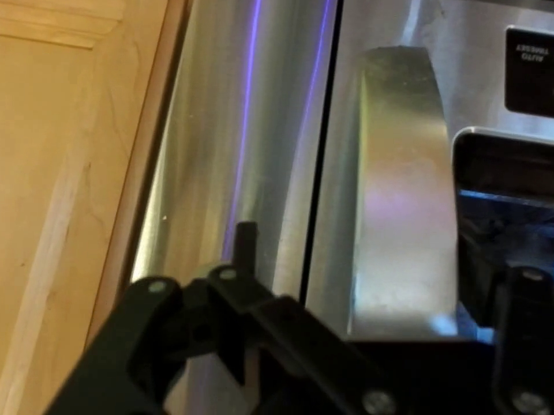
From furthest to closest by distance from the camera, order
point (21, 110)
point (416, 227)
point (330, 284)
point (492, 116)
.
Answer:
point (21, 110)
point (492, 116)
point (330, 284)
point (416, 227)

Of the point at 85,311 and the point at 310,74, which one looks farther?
the point at 85,311

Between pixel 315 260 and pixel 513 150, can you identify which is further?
pixel 513 150

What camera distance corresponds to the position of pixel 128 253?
275 millimetres

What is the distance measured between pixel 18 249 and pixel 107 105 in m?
0.112

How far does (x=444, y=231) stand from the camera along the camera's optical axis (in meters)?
0.155

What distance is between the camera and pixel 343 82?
20.8 centimetres

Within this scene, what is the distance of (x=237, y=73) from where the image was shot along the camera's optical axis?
0.207m

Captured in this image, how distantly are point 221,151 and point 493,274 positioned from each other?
12.5cm

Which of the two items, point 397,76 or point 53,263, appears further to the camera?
point 53,263

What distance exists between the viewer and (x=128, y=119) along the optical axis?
0.948ft

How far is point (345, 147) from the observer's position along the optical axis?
199 mm

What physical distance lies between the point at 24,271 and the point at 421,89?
10.10 inches

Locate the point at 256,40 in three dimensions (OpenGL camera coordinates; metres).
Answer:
(-0.010, 0.083, -0.210)

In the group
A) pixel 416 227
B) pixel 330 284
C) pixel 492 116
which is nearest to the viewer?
pixel 416 227

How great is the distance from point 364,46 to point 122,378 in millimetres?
189

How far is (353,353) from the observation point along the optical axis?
0.079 meters

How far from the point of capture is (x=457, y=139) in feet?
0.665

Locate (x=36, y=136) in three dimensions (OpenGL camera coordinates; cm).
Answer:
(-16.5, 4.9, -29.0)

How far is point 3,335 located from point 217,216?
0.174 m

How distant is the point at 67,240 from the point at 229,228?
0.140 metres

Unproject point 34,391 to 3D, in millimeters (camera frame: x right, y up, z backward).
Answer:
(-145, -111, -253)

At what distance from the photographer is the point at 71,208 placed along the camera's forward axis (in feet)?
0.910
